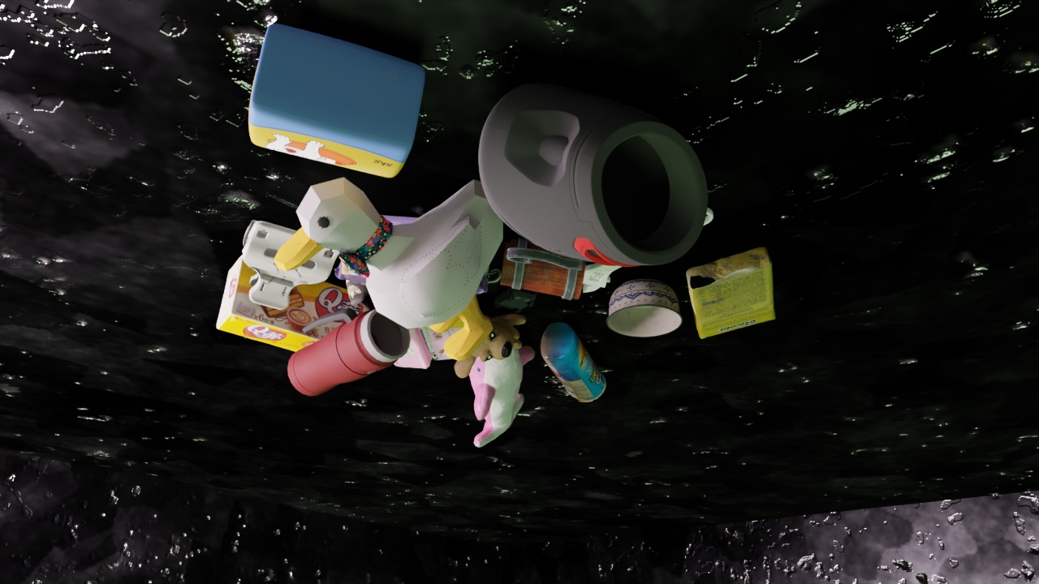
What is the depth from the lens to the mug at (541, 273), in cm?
102.7
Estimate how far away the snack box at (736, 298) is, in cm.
111.0
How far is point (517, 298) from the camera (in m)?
1.158
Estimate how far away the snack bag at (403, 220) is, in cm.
101.4
